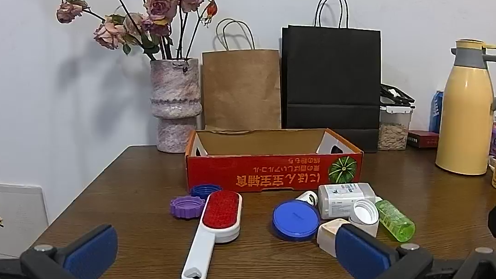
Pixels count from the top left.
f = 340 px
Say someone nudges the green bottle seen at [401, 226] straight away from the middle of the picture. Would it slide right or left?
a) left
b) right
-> b
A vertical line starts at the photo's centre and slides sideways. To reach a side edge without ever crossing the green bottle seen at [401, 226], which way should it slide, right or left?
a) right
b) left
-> b
